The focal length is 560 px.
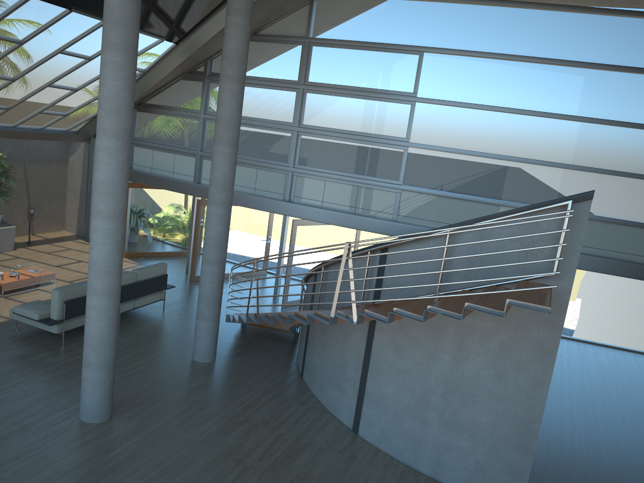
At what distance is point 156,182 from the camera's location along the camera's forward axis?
13.7 m

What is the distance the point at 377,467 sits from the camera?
6716 millimetres

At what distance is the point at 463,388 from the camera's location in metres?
6.34

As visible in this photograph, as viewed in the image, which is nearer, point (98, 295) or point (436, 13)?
point (98, 295)

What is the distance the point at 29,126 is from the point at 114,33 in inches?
345

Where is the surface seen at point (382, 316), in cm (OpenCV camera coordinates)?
(60, 74, 554)

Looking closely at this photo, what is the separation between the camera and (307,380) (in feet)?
28.4

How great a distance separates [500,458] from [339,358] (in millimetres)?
2444

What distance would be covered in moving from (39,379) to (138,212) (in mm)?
7311

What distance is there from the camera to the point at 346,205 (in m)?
11.9

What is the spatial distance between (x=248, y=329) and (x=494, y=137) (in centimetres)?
604

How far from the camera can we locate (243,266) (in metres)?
14.2

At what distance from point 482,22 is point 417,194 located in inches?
137

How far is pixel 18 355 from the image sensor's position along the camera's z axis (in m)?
8.30

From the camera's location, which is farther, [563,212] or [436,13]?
[436,13]

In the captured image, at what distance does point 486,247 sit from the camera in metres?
6.07

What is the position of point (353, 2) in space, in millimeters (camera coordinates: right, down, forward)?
(646, -4867, 11342)

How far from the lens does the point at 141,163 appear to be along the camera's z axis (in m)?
14.4

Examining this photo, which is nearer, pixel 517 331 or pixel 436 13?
pixel 517 331

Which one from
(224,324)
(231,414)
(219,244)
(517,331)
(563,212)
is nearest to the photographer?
(563,212)

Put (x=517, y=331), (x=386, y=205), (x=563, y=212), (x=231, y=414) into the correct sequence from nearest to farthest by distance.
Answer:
1. (x=563, y=212)
2. (x=517, y=331)
3. (x=231, y=414)
4. (x=386, y=205)

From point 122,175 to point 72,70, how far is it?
19.9 ft

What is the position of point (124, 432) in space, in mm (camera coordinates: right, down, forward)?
(-2382, 2299, 6717)
